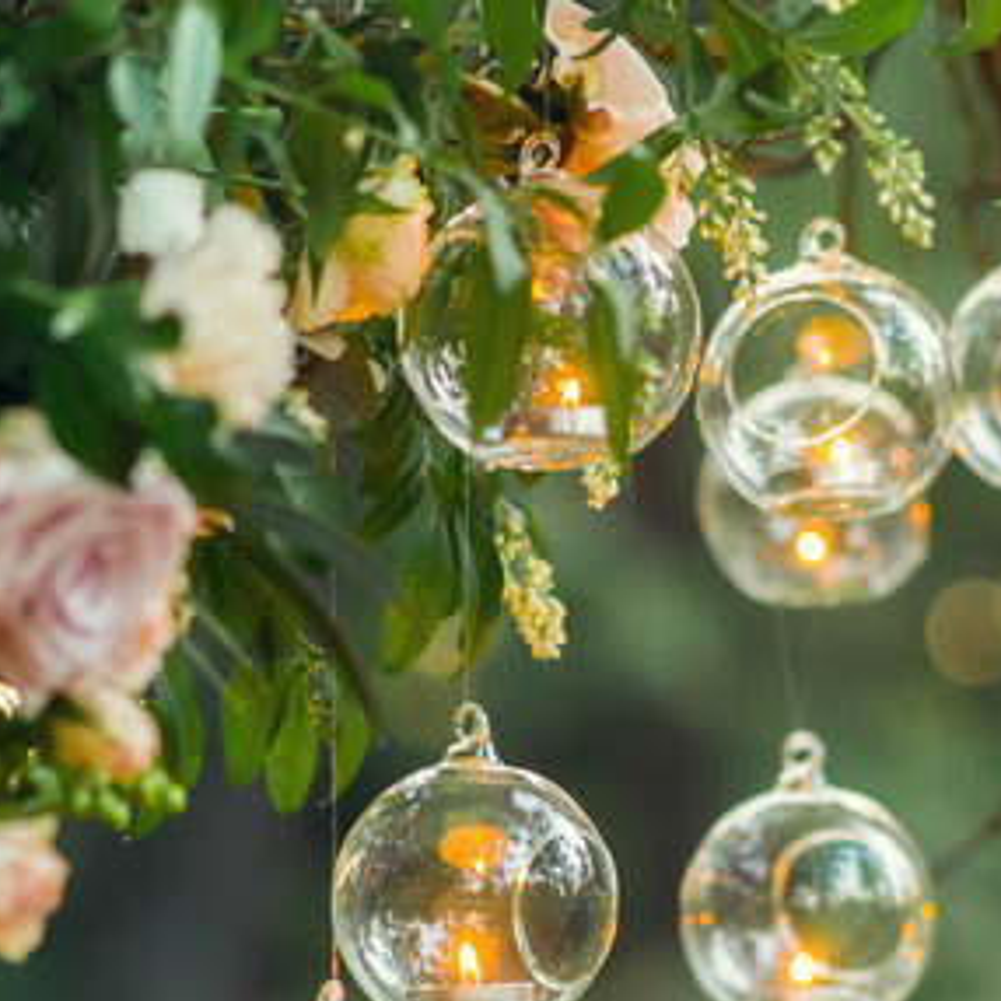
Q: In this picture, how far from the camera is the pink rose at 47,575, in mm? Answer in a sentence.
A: It's about 1041 mm away.
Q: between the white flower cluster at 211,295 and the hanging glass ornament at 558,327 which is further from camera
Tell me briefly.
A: Farther: the hanging glass ornament
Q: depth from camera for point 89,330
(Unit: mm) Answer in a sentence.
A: I'd estimate 1055 mm.
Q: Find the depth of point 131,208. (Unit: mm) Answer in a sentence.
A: That's 1086 mm.
